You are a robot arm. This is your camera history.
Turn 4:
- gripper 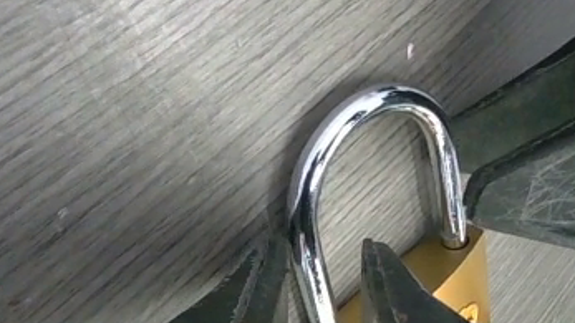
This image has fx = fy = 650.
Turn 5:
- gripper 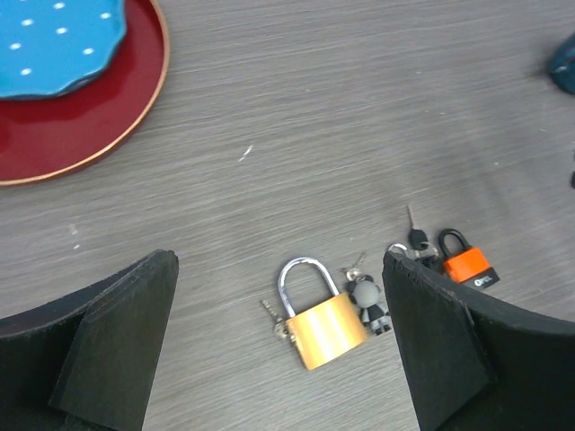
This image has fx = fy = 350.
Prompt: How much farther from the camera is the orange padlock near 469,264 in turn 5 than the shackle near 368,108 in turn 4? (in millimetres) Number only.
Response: 213

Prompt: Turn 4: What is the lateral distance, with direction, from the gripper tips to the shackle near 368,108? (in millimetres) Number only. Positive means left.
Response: -11

